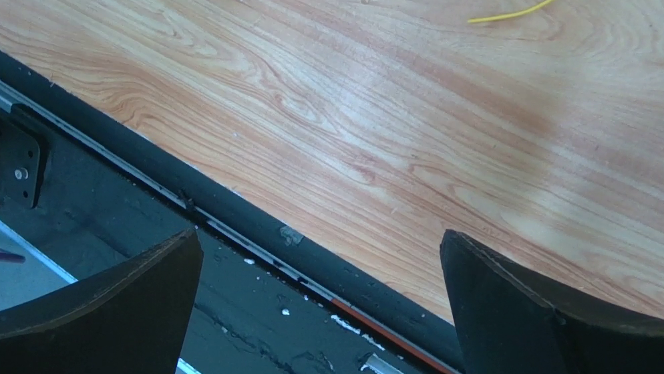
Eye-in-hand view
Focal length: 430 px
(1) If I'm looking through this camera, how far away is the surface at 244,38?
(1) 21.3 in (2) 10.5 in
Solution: (2) 10.5 in
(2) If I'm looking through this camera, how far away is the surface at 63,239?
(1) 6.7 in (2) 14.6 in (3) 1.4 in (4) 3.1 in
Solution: (2) 14.6 in
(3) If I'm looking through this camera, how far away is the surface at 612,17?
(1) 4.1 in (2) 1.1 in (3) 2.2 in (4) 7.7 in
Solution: (4) 7.7 in
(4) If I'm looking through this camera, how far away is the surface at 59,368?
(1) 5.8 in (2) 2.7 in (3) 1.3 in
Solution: (2) 2.7 in
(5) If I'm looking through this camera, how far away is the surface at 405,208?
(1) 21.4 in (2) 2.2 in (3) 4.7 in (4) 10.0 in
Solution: (4) 10.0 in
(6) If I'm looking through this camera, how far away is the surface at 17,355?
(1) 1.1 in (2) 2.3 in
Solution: (2) 2.3 in
